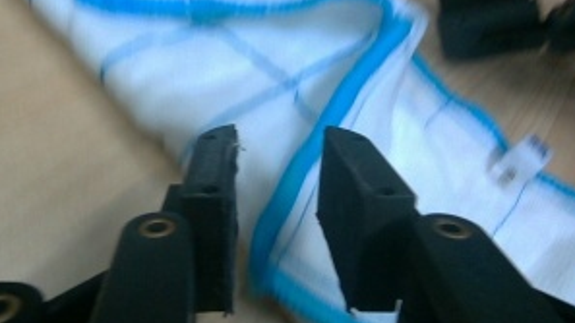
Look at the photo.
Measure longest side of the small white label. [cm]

2.5 centimetres.

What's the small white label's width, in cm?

1.4 centimetres.

